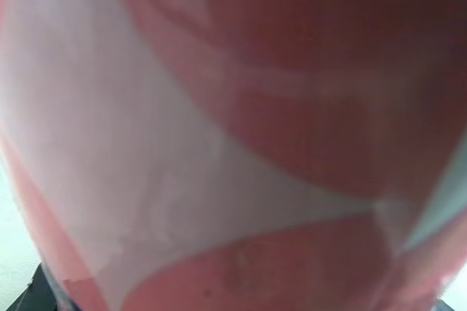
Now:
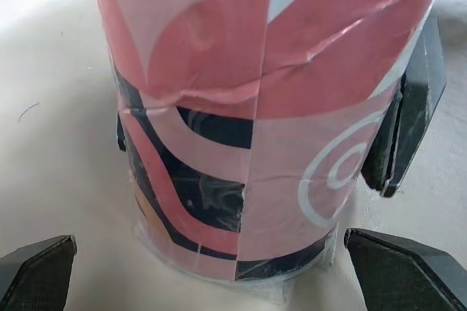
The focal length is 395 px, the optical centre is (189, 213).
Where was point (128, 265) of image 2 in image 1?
out of view
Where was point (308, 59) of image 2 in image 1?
moved
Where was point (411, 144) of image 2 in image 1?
moved
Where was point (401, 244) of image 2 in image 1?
on the gripper
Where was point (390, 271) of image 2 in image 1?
on the gripper
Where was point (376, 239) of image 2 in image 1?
on the gripper
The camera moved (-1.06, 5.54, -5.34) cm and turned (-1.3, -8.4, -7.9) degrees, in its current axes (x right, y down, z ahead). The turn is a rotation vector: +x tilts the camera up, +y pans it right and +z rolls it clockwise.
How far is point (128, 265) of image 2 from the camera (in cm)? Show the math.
Match in image 1: out of view, so can't triangulate
Depth by eye ≈ 11.1 cm
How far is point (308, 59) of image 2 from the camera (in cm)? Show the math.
Match in image 1: it moved, so can't triangulate
Depth by eye ≈ 5.9 cm
